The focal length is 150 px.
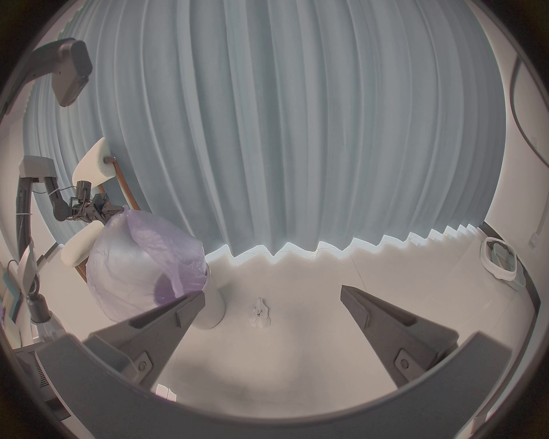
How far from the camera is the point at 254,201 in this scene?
744 millimetres

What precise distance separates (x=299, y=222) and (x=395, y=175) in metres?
0.542

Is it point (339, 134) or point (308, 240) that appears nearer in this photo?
point (339, 134)

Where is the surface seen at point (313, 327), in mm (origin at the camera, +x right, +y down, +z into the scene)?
(163, 445, 516)

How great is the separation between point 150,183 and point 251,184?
575 mm

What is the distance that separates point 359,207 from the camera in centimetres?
69.5

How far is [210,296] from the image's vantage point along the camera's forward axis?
470 mm

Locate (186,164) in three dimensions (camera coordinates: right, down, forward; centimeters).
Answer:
(-42.5, -27.1, 62.9)

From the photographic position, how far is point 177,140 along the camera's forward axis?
55.0 cm

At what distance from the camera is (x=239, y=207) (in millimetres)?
756

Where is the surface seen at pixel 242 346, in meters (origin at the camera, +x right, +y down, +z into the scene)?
(-0.123, 0.500, 0.468)

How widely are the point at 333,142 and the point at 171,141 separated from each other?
69.4 centimetres

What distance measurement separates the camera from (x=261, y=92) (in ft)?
1.315

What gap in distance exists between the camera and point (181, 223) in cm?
84.2

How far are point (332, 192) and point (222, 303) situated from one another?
0.718 metres

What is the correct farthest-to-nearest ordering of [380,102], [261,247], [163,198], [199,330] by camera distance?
[261,247]
[163,198]
[199,330]
[380,102]

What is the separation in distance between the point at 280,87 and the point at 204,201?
656mm

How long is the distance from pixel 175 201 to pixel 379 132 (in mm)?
998

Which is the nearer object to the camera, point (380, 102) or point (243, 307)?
point (380, 102)

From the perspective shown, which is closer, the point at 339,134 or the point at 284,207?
the point at 339,134

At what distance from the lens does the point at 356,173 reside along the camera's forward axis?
562mm

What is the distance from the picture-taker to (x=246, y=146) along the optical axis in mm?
578

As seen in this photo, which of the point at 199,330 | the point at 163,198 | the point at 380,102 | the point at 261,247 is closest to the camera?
the point at 380,102
